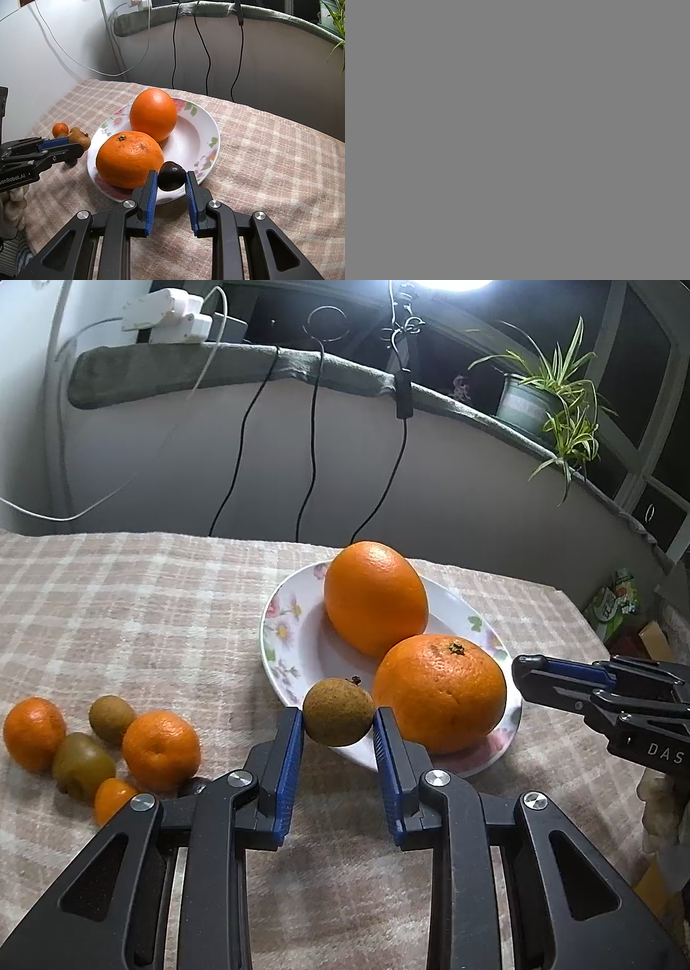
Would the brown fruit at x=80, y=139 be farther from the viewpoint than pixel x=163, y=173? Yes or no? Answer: yes
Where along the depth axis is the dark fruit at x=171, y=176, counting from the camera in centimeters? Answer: That's 11.3 centimetres.
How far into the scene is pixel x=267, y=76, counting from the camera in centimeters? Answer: Roughly 29.8 centimetres.
